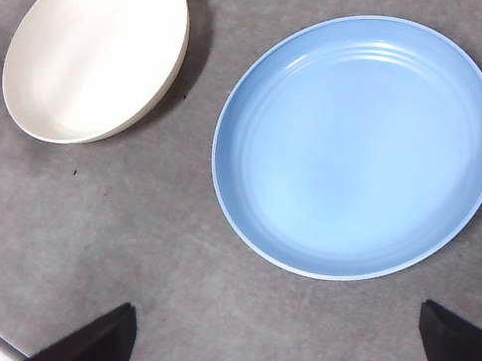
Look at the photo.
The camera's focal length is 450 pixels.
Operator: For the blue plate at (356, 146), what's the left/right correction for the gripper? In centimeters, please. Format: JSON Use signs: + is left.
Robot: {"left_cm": -5.8}
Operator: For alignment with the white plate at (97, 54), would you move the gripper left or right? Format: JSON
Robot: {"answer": "left"}
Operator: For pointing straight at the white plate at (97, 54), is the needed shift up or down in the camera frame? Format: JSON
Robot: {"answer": "up"}
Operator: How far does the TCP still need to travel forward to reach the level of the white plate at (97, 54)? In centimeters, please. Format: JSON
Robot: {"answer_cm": 35.5}
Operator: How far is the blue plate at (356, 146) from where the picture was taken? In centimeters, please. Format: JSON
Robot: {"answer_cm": 33.2}
